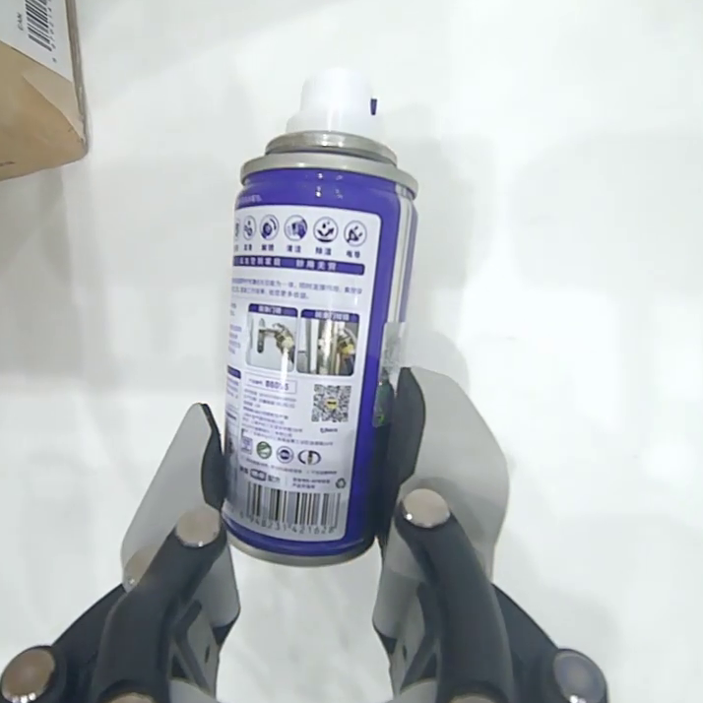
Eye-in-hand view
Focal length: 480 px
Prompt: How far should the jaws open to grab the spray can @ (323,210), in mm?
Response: 38

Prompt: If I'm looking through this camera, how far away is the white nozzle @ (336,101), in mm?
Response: 97

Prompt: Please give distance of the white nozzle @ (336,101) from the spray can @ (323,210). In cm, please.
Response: 2.7

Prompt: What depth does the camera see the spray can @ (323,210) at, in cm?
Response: 9.1

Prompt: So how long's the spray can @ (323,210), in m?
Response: 0.108

